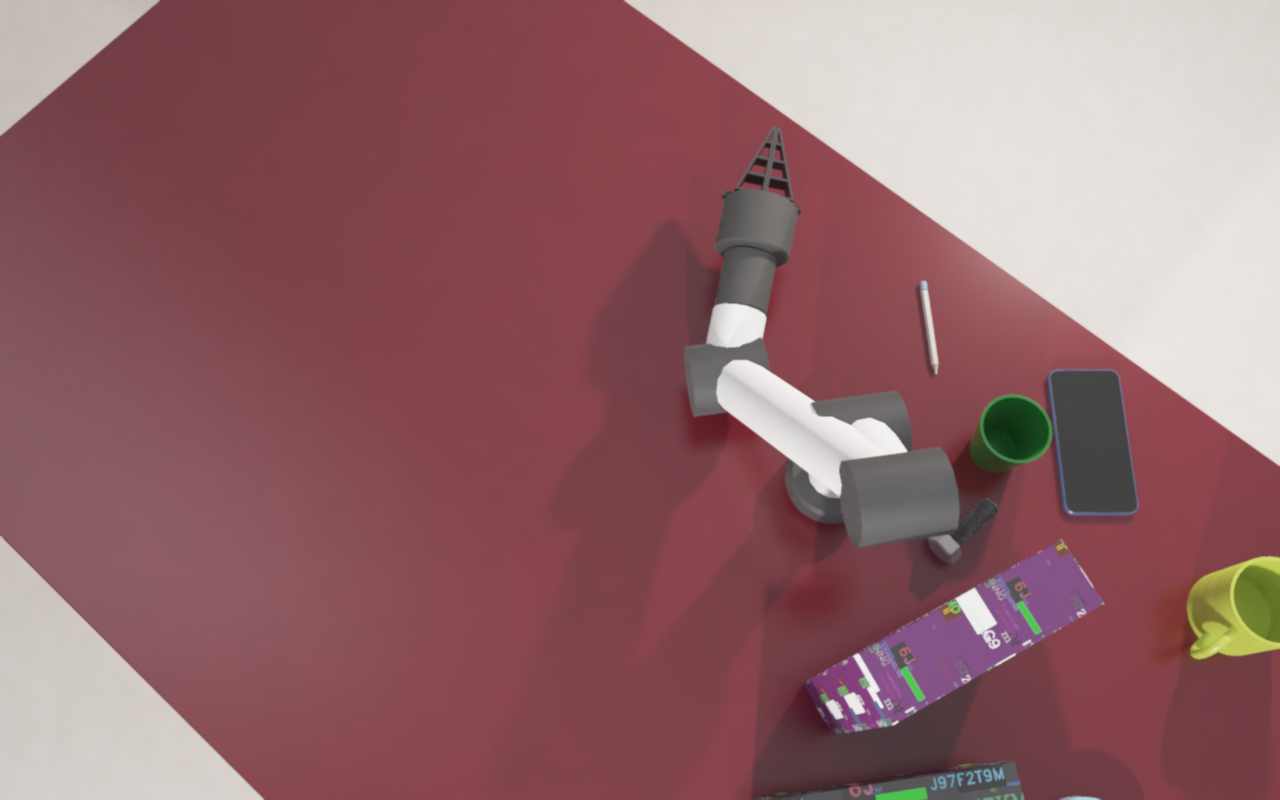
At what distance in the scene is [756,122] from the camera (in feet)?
4.295

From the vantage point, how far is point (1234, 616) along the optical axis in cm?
103.8

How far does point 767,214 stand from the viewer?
44.74 inches

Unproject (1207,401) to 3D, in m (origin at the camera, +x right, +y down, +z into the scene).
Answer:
(1.022, 0.003, 1.982)

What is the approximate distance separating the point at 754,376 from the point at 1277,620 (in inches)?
22.93

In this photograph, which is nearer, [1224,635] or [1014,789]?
[1014,789]

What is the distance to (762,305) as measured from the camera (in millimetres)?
1137

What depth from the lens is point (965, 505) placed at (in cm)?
116.1

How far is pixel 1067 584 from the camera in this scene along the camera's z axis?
2.798 feet

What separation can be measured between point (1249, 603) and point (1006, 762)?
1.120 feet

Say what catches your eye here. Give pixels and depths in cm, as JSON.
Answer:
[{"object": "pencil", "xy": [929, 325], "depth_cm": 121.7}, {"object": "mug", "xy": [1251, 605], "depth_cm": 112.2}]

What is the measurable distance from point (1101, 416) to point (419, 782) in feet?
2.634

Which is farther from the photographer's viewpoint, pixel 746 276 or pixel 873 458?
pixel 746 276

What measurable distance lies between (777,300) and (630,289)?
16.6 cm

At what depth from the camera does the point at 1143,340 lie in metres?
2.019

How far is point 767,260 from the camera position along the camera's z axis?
1.144 metres

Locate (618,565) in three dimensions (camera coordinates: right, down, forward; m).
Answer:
(-0.022, 0.172, 1.144)

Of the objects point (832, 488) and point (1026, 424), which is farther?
point (1026, 424)
